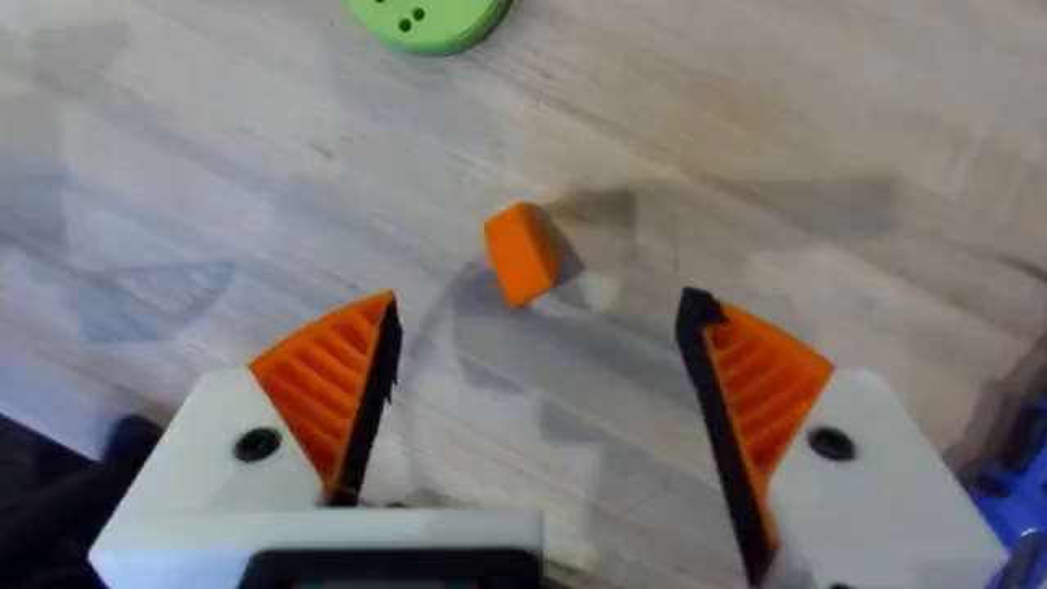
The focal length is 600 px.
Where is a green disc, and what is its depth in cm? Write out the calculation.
Position in the image: (431, 26)
Edges: (365, 27), (494, 27)
Apparent size = 494 - 365 = 129 px
Physical size: about 6.5 cm
Distance from the camera = focal length * physical size / apparent size = 600 * 6.5 / 129 = 30.2 cm
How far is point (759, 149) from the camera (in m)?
0.310
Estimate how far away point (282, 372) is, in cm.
16.9
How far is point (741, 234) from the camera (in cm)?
31.7
